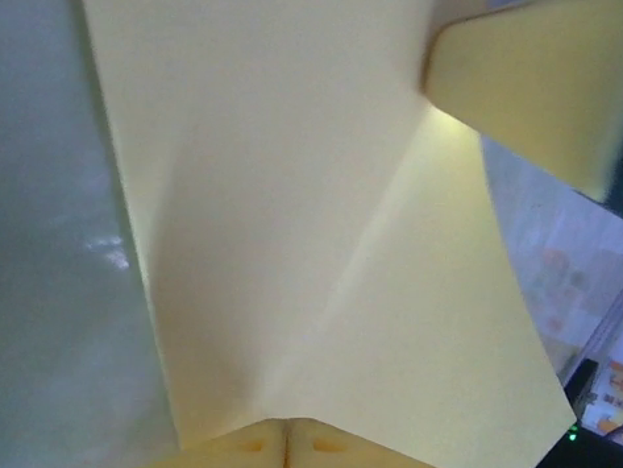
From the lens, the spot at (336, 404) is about 12 centimetres away.
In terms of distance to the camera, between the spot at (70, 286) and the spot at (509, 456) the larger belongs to the spot at (509, 456).
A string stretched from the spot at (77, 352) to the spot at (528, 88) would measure 9 centimetres.
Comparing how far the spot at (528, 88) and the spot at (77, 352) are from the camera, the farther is the spot at (528, 88).
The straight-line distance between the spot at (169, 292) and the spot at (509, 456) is 29 centimetres.
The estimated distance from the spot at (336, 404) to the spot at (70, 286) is 8 centimetres.
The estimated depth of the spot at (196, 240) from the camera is 7 centimetres.
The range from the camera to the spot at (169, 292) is 7 centimetres.
